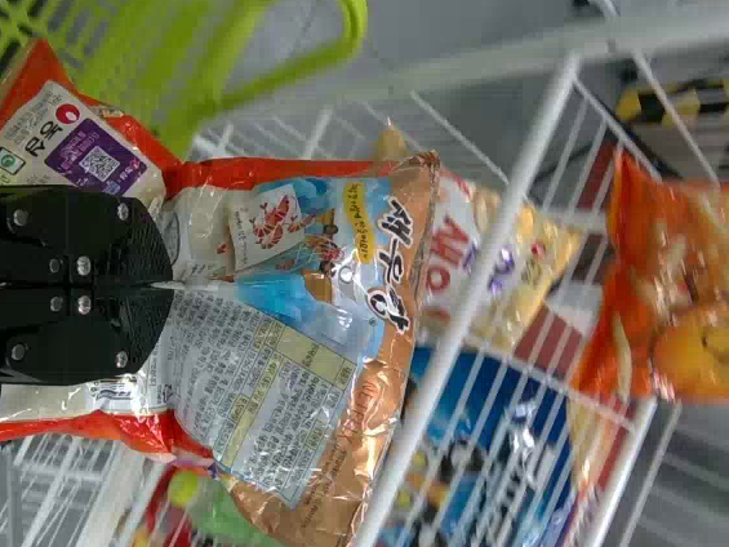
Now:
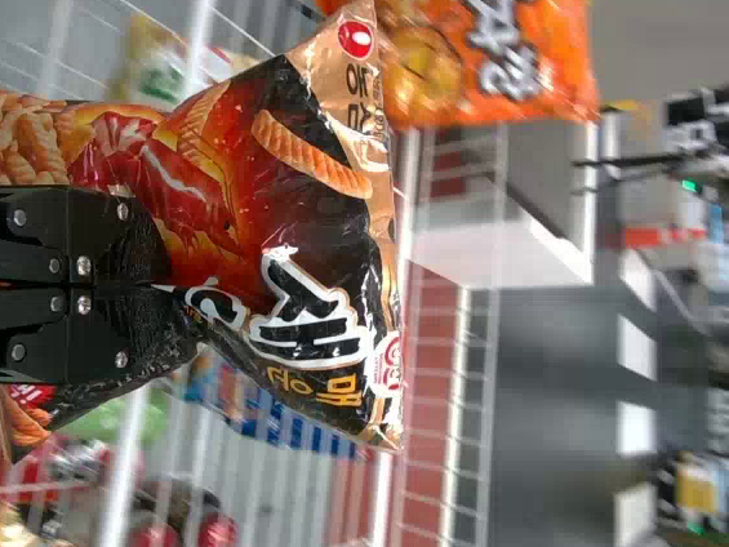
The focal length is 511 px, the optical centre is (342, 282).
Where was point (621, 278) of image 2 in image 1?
out of view
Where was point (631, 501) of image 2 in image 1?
out of view
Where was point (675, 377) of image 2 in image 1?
out of view
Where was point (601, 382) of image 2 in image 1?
out of view
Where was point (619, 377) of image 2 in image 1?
out of view
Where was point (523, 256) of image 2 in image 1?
hidden
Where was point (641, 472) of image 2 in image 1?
out of view
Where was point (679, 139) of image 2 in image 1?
out of view
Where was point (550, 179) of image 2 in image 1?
out of view
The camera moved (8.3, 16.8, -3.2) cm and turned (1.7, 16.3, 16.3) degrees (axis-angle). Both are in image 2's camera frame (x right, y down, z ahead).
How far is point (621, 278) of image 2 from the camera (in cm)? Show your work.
In image 1: out of view, so can't triangulate
Depth ~ 508.4 cm
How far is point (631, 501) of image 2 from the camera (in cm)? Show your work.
In image 1: out of view, so can't triangulate
Depth ~ 505.9 cm
